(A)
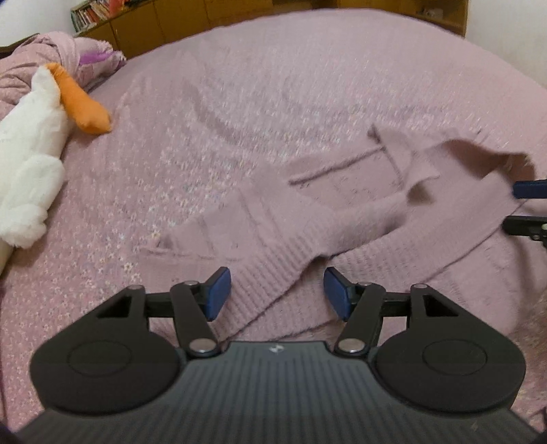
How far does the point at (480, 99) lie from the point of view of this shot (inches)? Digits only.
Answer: 14.0
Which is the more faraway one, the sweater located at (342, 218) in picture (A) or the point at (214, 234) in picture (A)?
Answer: point at (214, 234) in picture (A)
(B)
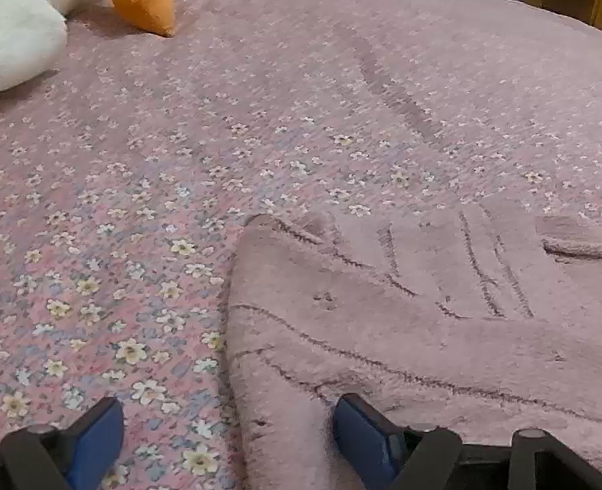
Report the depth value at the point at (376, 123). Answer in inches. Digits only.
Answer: 14.5
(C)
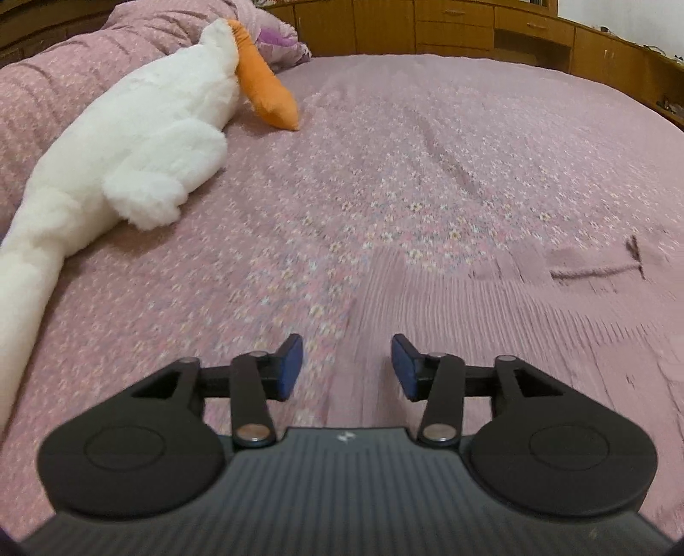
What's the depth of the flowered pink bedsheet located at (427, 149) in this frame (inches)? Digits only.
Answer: 16.0
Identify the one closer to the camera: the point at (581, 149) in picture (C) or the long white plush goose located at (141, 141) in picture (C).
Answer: long white plush goose located at (141, 141) in picture (C)
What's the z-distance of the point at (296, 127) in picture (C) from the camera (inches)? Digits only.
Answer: 19.8
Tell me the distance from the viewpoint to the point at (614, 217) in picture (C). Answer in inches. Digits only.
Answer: 10.9
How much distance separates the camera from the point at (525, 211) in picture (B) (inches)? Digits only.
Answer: 11.6
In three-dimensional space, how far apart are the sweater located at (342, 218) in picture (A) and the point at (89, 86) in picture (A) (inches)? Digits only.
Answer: 47.7
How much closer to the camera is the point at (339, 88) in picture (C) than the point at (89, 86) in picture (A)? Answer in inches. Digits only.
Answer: 5.0
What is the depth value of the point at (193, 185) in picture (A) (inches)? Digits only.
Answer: 11.6
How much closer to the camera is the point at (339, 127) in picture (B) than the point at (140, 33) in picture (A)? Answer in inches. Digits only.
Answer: 44.2
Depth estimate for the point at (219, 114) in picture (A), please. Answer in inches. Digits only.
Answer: 15.4
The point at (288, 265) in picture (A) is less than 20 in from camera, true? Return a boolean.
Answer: True
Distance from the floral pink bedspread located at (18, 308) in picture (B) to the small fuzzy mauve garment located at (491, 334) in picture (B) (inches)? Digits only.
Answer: 8.0
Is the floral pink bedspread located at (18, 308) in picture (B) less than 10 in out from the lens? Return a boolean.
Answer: True
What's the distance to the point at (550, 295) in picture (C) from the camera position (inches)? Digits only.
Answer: 8.2
